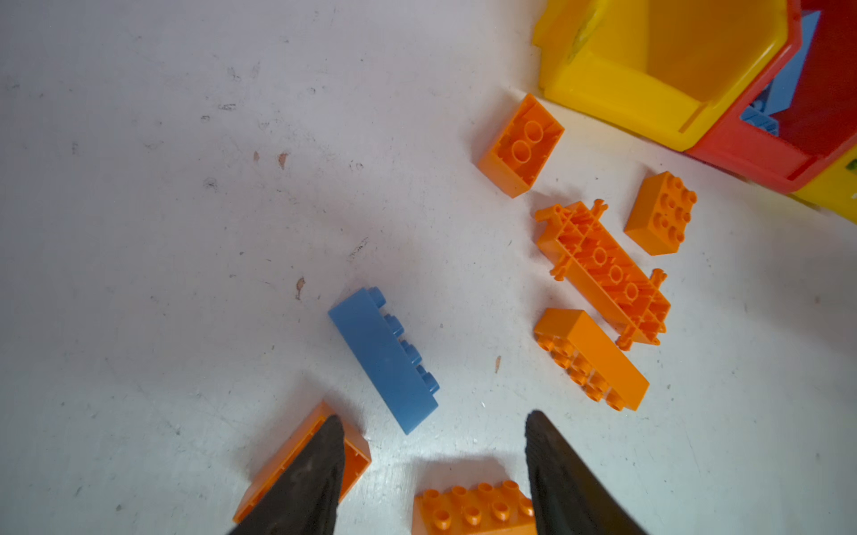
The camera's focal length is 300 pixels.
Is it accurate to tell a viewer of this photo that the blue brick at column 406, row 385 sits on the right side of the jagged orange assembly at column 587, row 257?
No.
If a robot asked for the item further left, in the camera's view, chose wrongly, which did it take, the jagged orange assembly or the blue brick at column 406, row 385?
The jagged orange assembly.
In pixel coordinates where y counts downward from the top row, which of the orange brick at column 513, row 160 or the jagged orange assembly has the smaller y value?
The orange brick.
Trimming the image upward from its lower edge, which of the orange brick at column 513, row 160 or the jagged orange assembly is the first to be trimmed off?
The jagged orange assembly.
